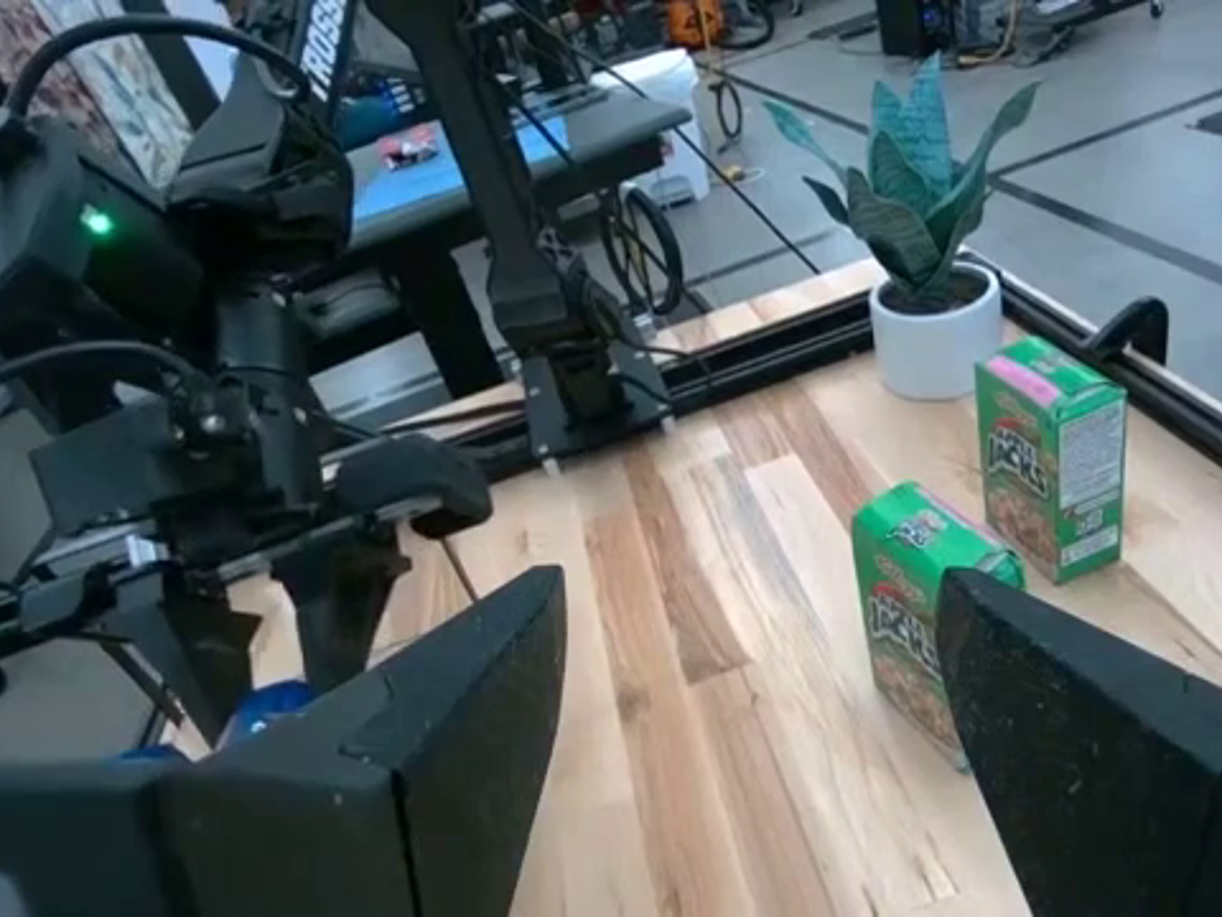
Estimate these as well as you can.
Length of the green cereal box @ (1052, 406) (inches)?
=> Approx. 5.3 inches
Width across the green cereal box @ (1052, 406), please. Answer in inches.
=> Approx. 3.1 inches
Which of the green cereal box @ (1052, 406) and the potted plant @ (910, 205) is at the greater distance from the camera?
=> The potted plant
